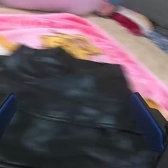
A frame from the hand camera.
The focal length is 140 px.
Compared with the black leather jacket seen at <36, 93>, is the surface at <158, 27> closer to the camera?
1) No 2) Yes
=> 1
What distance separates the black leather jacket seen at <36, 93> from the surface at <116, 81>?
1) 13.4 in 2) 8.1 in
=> 2
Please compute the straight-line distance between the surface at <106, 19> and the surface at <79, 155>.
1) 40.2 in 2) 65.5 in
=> 1
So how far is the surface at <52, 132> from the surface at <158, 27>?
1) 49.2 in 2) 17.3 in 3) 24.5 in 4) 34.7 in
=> 1
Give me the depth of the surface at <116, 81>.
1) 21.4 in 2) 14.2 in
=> 2
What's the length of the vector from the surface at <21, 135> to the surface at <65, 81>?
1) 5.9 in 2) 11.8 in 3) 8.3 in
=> 1
